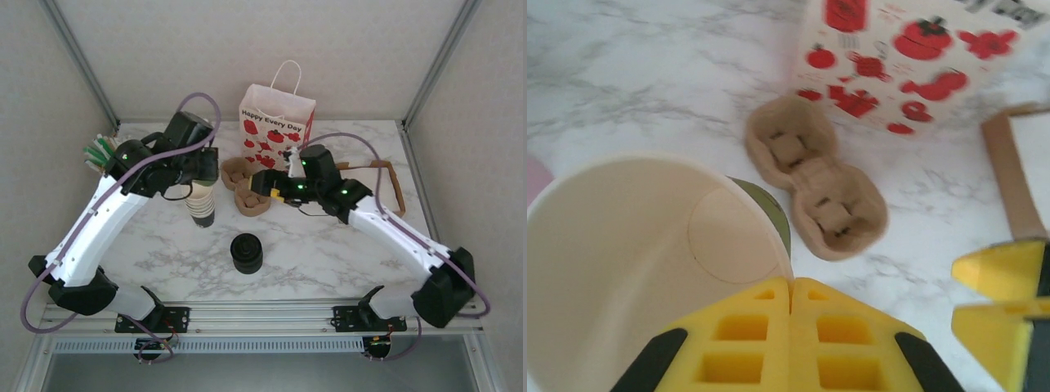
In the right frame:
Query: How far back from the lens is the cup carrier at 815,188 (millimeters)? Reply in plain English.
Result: The cup carrier at 815,188 has a depth from the camera of 396 mm.
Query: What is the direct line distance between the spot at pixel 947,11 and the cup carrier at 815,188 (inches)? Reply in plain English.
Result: Measured in 3D, the distance from the spot at pixel 947,11 to the cup carrier at 815,188 is 8.7 in.
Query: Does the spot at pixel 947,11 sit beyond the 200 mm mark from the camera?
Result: Yes.
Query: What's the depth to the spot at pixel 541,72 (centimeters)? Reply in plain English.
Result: Relative to the camera, the spot at pixel 541,72 sits at a depth of 46.6 cm.
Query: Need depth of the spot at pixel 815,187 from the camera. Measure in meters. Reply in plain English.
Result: The camera is separated from the spot at pixel 815,187 by 0.394 m.
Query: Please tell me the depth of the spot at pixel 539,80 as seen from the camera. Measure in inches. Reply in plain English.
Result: Measured from the camera, the spot at pixel 539,80 is 18.2 in away.
